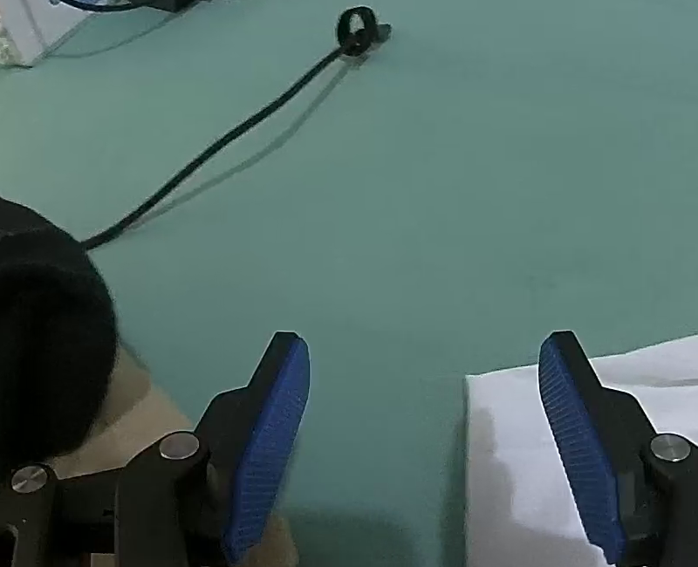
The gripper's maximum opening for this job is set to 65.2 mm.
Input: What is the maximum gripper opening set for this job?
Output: 65.2 mm
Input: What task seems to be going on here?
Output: Possibly handling the white cloth
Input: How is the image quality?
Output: The light is dim and the picture is a little soft, but the main things are easy to make out.
Input: what depth is the point at x=562, y=51 at
(Unit: cm) Round it. Write numbers in words.
Output: twenty-six centimetres
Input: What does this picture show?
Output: A black gripper with two blue ribbed pads is open above a green surface, with a white cloth-like item at the right, a dark rounded object at the left and a black cord ending in a loop near the top.
